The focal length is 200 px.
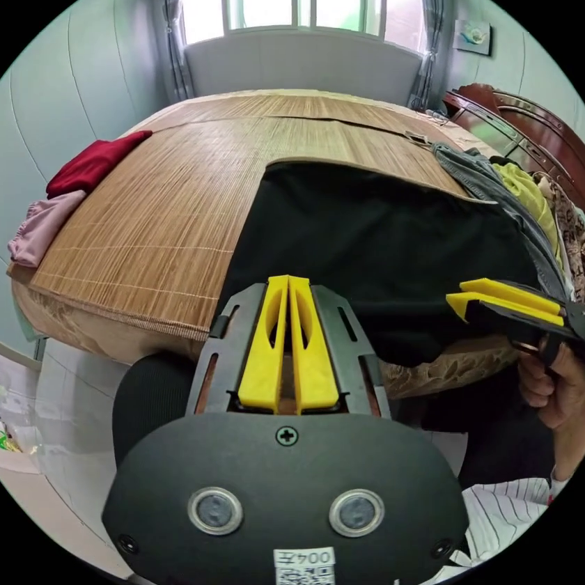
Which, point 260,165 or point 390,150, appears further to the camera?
point 390,150

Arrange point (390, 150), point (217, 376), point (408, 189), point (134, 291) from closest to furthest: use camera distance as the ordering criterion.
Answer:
point (217, 376) → point (134, 291) → point (408, 189) → point (390, 150)

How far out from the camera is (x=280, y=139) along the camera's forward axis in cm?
51.5

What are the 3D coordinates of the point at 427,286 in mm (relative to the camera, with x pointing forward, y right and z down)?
(262, 209, -7)

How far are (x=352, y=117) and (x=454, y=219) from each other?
0.798 meters

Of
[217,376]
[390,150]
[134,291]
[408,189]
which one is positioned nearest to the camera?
[217,376]

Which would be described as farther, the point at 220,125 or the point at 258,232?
the point at 220,125

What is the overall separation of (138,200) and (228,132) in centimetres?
43.3

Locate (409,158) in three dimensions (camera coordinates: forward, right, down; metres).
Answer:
(0.522, 0.420, -0.464)

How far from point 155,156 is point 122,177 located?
0.466ft

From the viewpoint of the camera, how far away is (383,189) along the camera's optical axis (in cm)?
32.8

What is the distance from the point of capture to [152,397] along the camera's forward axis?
18.4cm

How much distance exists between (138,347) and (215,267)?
0.190 m

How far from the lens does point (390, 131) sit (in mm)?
648

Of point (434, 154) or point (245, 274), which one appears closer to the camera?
point (245, 274)

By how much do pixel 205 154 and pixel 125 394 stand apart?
24.19 inches

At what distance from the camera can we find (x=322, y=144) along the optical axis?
1.666ft

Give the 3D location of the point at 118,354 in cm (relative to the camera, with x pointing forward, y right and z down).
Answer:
(28.0, -33.5, 12.5)

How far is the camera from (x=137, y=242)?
29.1 centimetres

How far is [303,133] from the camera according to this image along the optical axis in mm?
552

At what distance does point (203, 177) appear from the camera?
39.1 cm

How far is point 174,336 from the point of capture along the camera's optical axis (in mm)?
222

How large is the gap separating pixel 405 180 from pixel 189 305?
17.72 inches
